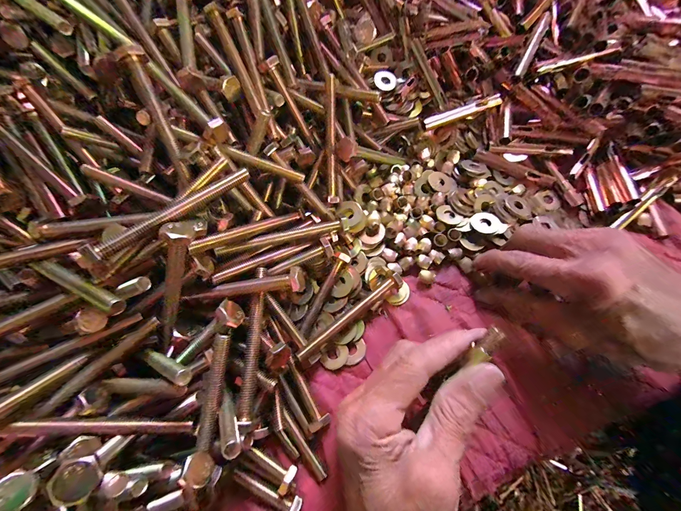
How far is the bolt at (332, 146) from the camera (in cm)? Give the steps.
Opposite edges: (330, 74), (333, 203)
Real size ≈ 11.2 cm
Size in pixels = √((333 − 330)² + (203 − 74)²) = 129 px
Focal length ≈ 290 px
Distance = focal length × real size / size in pixels = 290 × 11.2 / 129 = 25.2 cm
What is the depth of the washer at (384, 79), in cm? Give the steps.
Opposite edges: (373, 80), (397, 80)
Real size ≈ 2.6 cm
Size in pixels = 397 − 373 = 24 px
Distance = focal length × real size / size in pixels = 290 × 2.6 / 24 = 31.4 cm
